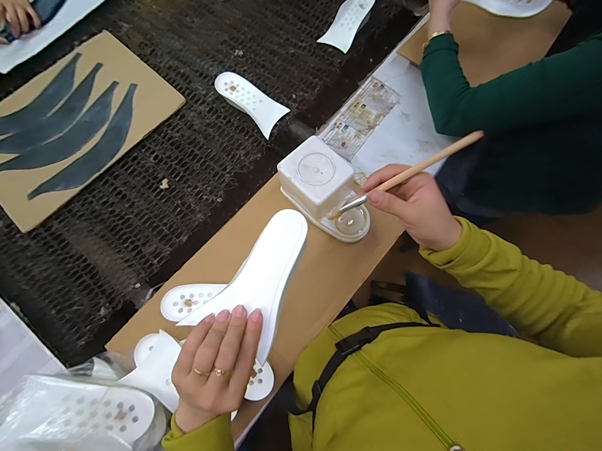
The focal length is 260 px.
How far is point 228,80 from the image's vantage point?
2.002ft

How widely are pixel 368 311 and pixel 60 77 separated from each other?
966mm

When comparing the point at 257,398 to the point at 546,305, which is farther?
the point at 257,398

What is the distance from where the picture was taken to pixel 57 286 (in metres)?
0.556

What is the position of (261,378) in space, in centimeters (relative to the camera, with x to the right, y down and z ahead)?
(-6.5, 25.4, 42.7)

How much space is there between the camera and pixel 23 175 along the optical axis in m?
0.603

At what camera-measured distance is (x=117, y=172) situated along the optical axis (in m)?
0.627

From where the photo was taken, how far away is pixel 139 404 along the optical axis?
1.246 feet

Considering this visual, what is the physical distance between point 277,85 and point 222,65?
0.160 meters

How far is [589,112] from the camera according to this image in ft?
1.375

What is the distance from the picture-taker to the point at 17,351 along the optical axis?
46.1cm

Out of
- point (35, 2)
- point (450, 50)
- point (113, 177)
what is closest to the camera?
point (450, 50)

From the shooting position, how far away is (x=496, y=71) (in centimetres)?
67.5

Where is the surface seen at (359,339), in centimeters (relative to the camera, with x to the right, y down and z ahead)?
(8.2, 15.8, 35.7)

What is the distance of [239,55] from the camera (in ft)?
2.292

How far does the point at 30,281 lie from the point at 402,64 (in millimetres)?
982

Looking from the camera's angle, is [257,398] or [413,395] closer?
[413,395]

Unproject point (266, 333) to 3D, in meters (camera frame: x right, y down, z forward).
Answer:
(-0.035, 0.110, 0.262)

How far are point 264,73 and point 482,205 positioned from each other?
0.706 m

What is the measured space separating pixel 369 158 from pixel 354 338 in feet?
1.281

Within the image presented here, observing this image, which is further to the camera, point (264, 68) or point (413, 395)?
point (264, 68)

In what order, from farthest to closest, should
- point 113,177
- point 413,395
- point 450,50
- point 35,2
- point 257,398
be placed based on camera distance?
point 35,2
point 113,177
point 450,50
point 257,398
point 413,395

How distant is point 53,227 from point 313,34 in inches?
32.41
